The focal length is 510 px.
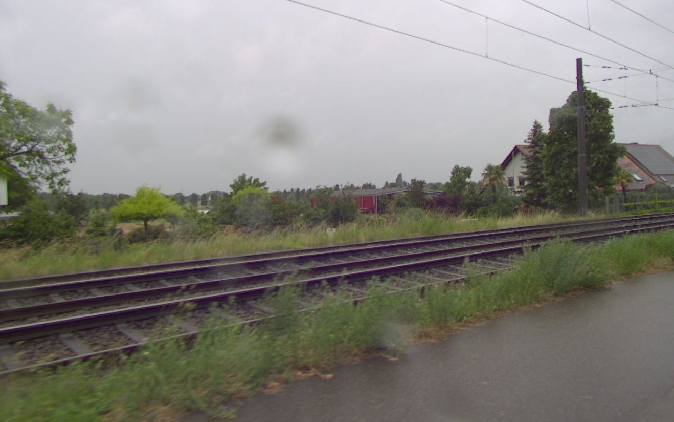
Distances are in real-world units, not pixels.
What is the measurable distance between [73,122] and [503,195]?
35.5 m

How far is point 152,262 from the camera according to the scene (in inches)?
468

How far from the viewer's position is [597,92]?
32.8 meters

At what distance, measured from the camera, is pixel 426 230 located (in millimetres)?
18920

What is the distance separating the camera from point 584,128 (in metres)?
29.4

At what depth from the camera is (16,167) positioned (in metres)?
23.8

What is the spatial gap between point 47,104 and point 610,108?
31.0 metres

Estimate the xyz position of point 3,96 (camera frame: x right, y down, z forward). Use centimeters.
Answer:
(-1449, -476, 2101)

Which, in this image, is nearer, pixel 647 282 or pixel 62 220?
pixel 647 282

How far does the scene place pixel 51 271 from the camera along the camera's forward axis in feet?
33.6

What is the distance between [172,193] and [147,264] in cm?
1534

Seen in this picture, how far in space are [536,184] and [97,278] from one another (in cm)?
4275

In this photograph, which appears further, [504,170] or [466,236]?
[504,170]

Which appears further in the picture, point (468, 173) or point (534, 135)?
point (468, 173)

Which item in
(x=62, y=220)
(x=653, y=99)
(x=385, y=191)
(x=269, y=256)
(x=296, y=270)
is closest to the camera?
(x=296, y=270)

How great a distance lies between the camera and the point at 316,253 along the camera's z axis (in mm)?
12901

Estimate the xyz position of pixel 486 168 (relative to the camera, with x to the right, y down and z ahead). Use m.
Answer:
(13.72, -3.82, 47.79)

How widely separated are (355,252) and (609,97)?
26115 mm

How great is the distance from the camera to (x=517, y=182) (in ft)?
159

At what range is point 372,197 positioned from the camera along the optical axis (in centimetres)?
7102

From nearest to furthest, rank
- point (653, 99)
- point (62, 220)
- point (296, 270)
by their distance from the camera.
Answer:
point (296, 270), point (62, 220), point (653, 99)

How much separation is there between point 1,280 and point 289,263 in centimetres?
596

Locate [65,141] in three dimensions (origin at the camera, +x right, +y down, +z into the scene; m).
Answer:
(-13.10, -3.21, 23.58)
